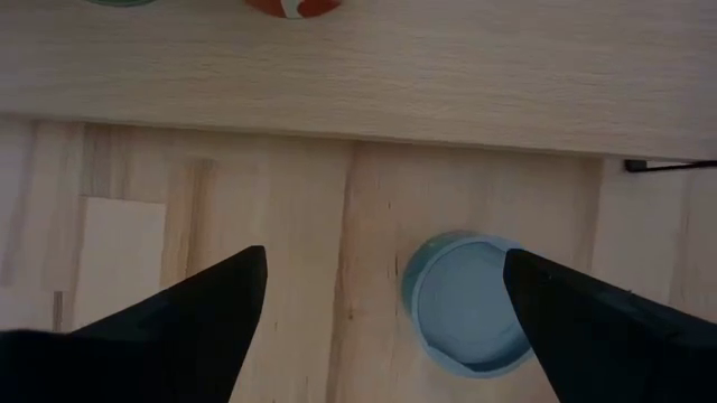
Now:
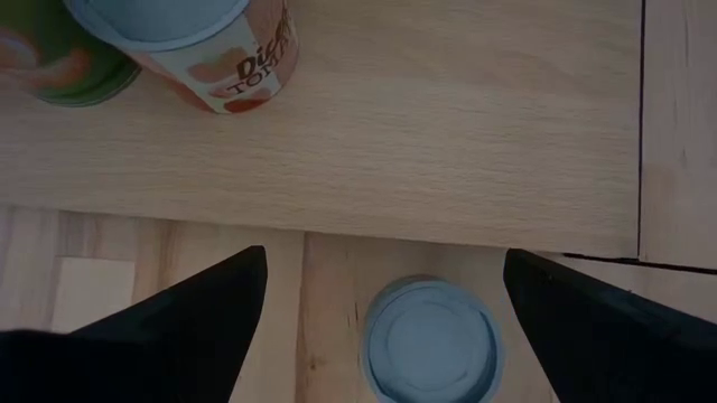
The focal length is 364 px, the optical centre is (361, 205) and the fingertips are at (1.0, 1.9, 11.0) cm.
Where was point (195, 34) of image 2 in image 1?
out of view
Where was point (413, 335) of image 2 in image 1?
[460, 289]
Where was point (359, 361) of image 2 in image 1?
[397, 313]
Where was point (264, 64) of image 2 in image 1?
out of view
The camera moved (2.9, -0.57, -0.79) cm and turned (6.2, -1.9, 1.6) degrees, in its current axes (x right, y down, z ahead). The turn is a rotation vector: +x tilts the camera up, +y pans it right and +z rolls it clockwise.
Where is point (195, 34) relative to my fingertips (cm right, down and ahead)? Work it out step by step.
Match in image 1: out of view, so can't triangulate
Depth by eye ~ 11.3 cm
Right of the camera = (x - centre x) * depth / focal length = (195 - 361) * 11.3 / 364 = -5.2 cm
Down from the camera = (y - centre y) * depth / focal length = (34 - 205) * 11.3 / 364 = -5.3 cm
From the fingertips = (right, down, depth) - fingertips = (-5.2, -5.3, 11.3) - (1.0, 1.9, 11.0) = (-6.2, -7.2, 0.3) cm
Is that point where the fingertips would close? no
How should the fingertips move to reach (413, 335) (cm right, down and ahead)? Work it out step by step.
Match in image 1: (460, 289)
Lens distortion: small
Without the rotation = (460, 289) rotated by (-6.2, 1.9, -1.6) degrees = (479, 330)
Shift in x = 479 - 413 = 66 px
Pixels from centre = 479 - 361 = 118 px
Depth = (focal length * move right - pixels from centre * move ahead) / shift = (364 * 2.9 - 118 * (-0.79)) / 66 = (1055.6 - (-93.22)) / 66 = 1148.82 / 66 = 17.4 cm
Right of the camera = (x - centre x) * depth / focal length = (413 - 361) * 17.4 / 364 = 2.5 cm
Down from the camera = (y - centre y) * depth / focal length = (335 - 205) * 17.4 / 364 = 6.2 cm
From the fingertips = (right, down, depth) - fingertips = (2.5, 6.2, 17.4) - (1.0, 1.9, 11.0) = (1.5, 4.3, 6.4) cm
Is that point where the fingertips would close? no
